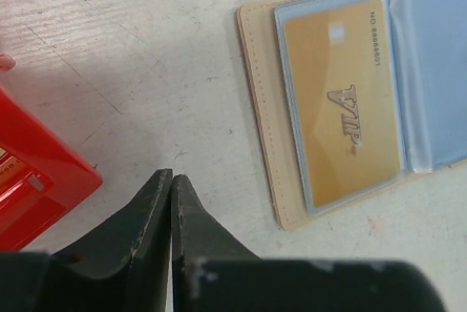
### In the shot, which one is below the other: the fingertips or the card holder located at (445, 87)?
the fingertips

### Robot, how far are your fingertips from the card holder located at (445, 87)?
about 5.9 inches

